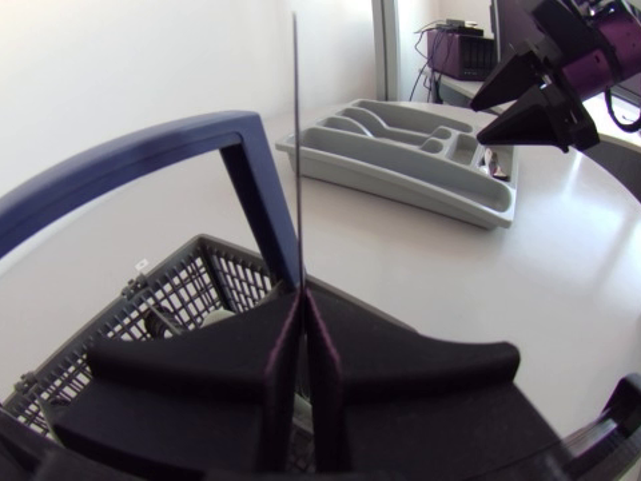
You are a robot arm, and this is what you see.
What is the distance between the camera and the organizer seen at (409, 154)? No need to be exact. Looks like 42 centimeters.
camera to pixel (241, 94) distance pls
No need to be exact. Approximately 68 centimeters.
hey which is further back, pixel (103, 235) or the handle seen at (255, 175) Pixel (103, 235) is farther.
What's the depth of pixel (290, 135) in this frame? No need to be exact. Its depth is about 47 centimeters.
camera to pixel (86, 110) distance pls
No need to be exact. Somewhere near 40 centimeters.
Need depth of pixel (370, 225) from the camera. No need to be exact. Approximately 37 centimeters.
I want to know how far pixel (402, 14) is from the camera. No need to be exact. Close to 114 centimeters.
